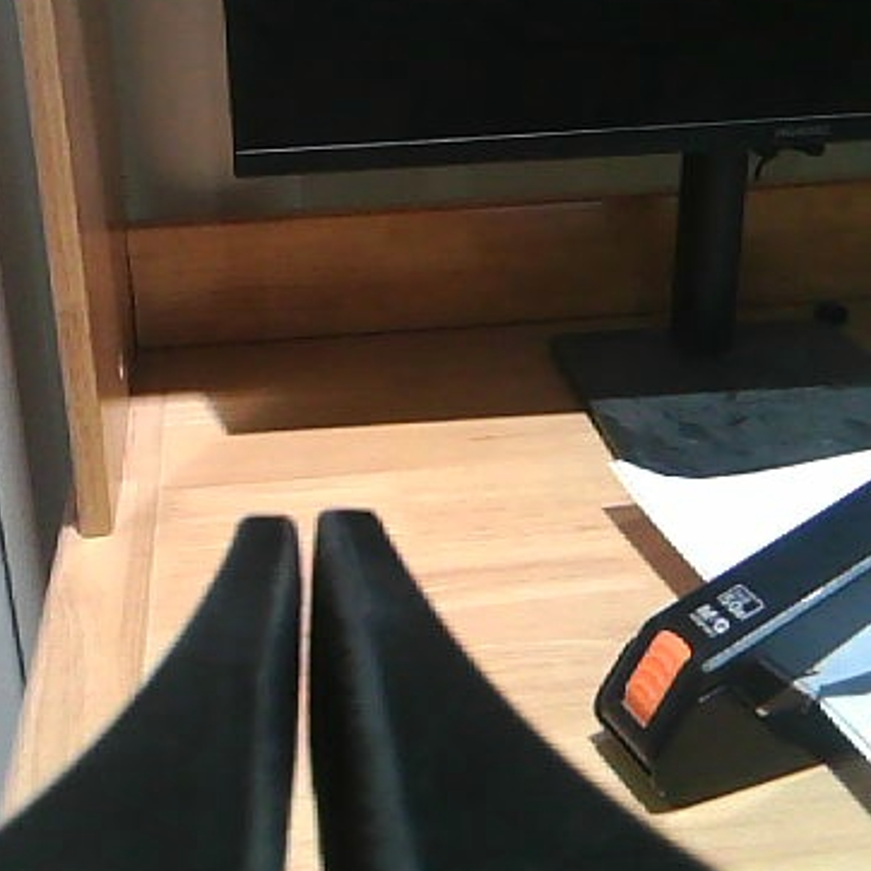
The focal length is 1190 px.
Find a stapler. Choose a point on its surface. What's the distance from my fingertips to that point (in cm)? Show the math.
Where the fingertips would meet: at (307, 594), depth ~ 12.0 cm
Stapler: at (838, 607), depth ~ 37.5 cm
Ahead = object depth - fingertip depth = 37.5 - 12.0 = 25.5 cm
Right of the fingertips ~ 16.6 cm
Down from the fingertips ~ 6.7 cm
Distance = sqrt(ahead**2 + right**2 + down**2) = sqrt(25.5**2 + 16.6**2 + 6.7**2) = 31.2 cm
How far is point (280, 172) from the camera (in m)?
0.546
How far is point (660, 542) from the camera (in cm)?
51.4
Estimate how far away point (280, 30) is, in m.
0.522
